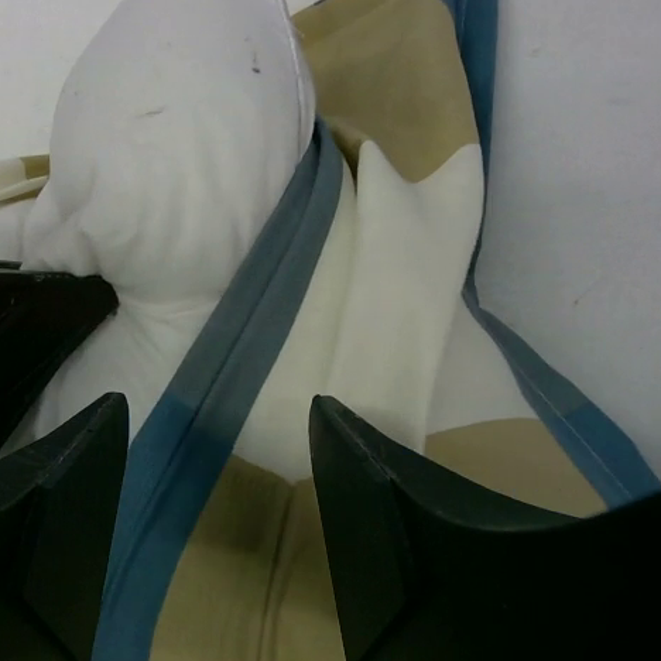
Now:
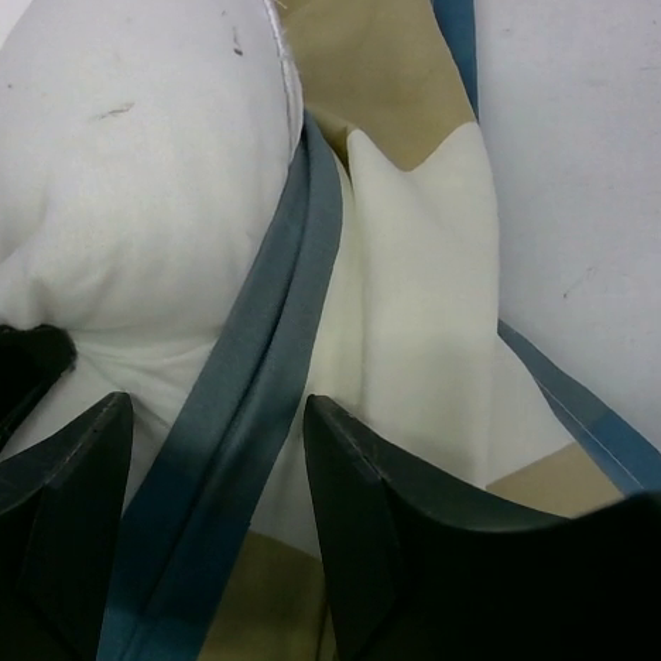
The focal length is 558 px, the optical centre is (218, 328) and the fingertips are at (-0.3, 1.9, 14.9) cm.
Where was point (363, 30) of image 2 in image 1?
[388, 54]
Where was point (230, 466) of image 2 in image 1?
[217, 401]
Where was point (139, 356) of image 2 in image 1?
[158, 311]
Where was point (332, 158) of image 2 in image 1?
[340, 163]
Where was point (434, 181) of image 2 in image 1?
[433, 193]
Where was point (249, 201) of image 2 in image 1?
[255, 190]
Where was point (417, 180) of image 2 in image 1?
[420, 190]
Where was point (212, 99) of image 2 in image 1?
[230, 107]
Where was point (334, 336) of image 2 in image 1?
[320, 300]
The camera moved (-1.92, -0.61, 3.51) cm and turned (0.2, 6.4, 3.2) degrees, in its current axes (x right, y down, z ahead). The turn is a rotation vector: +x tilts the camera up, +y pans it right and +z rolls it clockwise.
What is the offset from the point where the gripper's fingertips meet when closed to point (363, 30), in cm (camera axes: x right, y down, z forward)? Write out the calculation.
In image 1: (388, 54)
Lens distortion: small
Without the rotation = (388, 54) rotated by (-0.2, -6.4, -3.2) degrees = (307, 56)
Shift in x = 307 - 363 = -56 px
Pixels from centre = 307 - 218 = 89 px
Depth = (focal length × move right - pixels from centre × move ahead) / shift = (558 × (-1.92) - 89 × 3.51) / (-56) = (-1071.36 - 312.39) / (-56) = -1383.75 / (-56) = 24.7 cm
Right of the camera ≈ 6.5 cm
Down from the camera ≈ -13.4 cm
Offset = (right, down, depth) - fingertips = (6.5, -13.4, 24.7) - (-0.3, 1.9, 14.9) = (6.8, -15.3, 9.8) cm
Between the fingers? no
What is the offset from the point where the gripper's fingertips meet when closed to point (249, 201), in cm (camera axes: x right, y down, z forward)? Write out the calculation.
In image 1: (255, 190)
Lens distortion: small
Without the rotation = (255, 190) rotated by (-0.2, -6.4, -3.2) degrees = (185, 192)
Shift in x = 185 - 249 = -64 px
Pixels from centre = 185 - 218 = -33 px
Depth = (focal length × move right - pixels from centre × move ahead) / shift = (558 × (-1.92) - (-33) × 3.51) / (-64) = (-1071.36 - (-115.83)) / (-64) = -955.53 / (-64) = 14.9 cm
Right of the camera = (x - centre x) × depth / focal length = (249 - 218) × 14.9 / 558 = 0.8 cm
Down from the camera = (y - centre y) × depth / focal length = (201 - 328) × 14.9 / 558 = -3.4 cm
Offset = (right, down, depth) - fingertips = (0.8, -3.4, 14.9) - (-0.3, 1.9, 14.9) = (1.1, -5.3, 0.0) cm
Between the fingers? no
